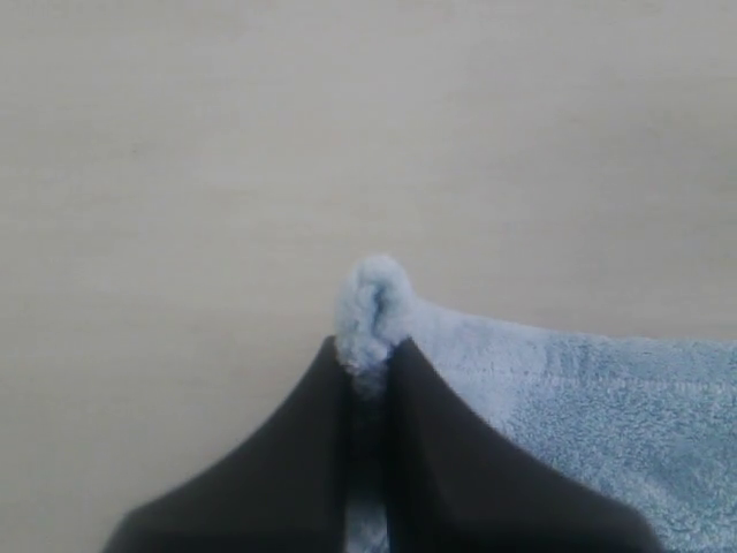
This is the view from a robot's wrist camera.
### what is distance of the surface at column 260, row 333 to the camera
10.6 in

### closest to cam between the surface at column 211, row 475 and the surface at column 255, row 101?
the surface at column 211, row 475

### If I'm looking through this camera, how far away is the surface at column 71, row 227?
11.8 in

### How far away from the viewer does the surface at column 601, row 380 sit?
9.4 in

